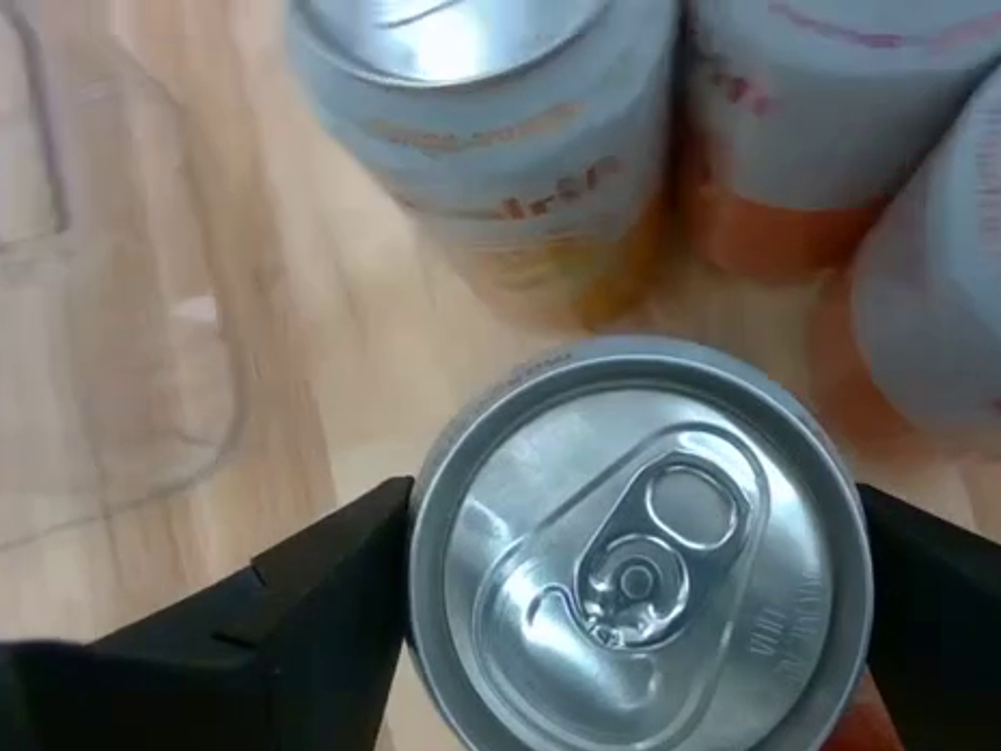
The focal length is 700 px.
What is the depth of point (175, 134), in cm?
24.0
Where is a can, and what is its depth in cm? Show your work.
Pixel: (639, 590)
Edges: (410, 556), (868, 556)
Apparent size = 868 - 410 = 458 px
Actual size: about 5.6 cm
Distance from the camera = focal length * actual size / apparent size = 700 * 5.6 / 458 = 8.6 cm
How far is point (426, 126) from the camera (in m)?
0.11
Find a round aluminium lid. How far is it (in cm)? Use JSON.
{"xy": [404, 42], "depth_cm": 10.3}
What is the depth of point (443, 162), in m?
0.11
